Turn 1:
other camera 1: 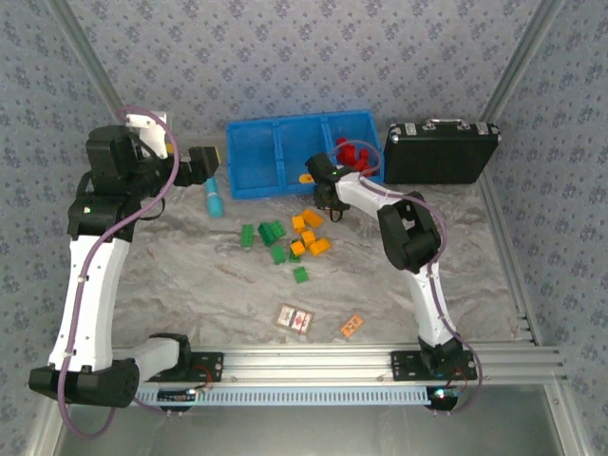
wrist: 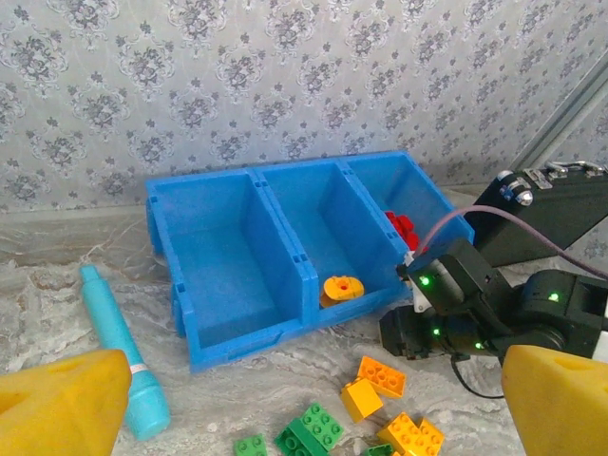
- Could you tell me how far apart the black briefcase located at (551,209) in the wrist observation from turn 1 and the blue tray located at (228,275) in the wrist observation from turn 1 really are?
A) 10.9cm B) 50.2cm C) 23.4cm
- B)
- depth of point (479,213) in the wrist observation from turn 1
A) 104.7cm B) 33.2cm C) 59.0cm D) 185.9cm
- C)
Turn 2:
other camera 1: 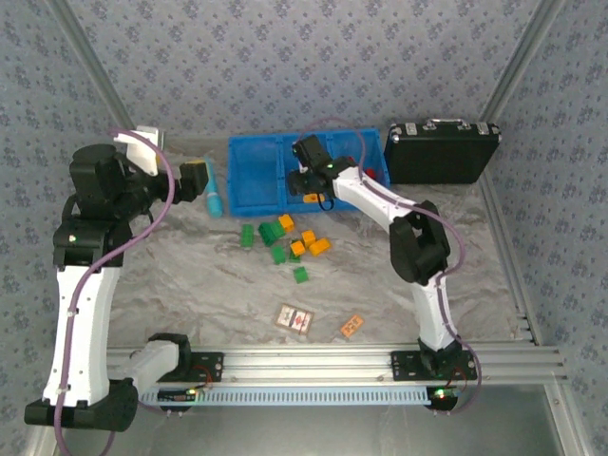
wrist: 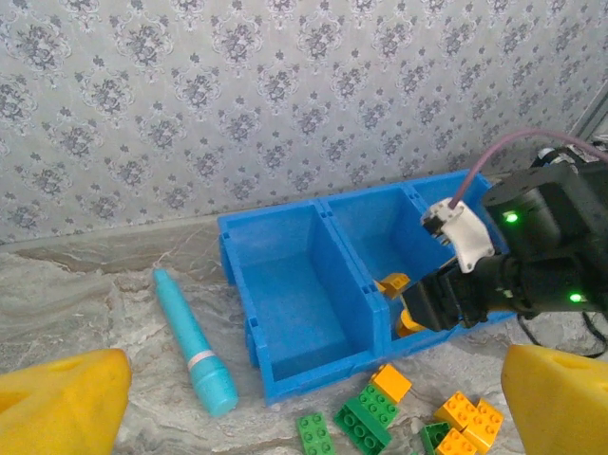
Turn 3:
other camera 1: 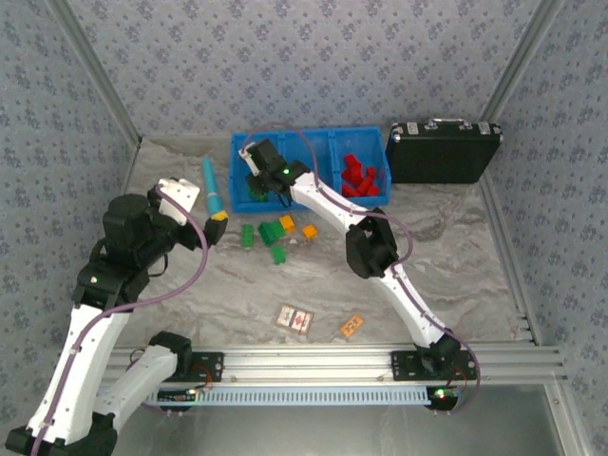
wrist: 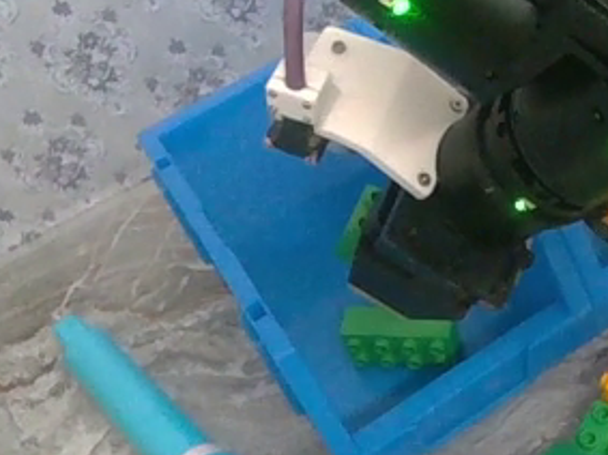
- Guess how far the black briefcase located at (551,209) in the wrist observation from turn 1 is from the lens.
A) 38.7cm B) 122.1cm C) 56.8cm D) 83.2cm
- C)
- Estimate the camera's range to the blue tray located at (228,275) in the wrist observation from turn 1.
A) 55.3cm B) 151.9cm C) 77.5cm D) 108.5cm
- A)
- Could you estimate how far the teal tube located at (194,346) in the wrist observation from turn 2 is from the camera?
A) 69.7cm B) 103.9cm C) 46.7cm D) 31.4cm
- C)
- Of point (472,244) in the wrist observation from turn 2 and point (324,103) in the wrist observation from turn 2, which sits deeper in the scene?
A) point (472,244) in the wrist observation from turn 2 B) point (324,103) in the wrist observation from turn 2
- B)
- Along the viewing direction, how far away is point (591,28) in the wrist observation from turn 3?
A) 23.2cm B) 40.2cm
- A)
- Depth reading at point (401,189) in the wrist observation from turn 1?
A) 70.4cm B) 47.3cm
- A)
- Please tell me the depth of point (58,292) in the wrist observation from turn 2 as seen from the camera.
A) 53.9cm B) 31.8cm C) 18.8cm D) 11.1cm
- A)
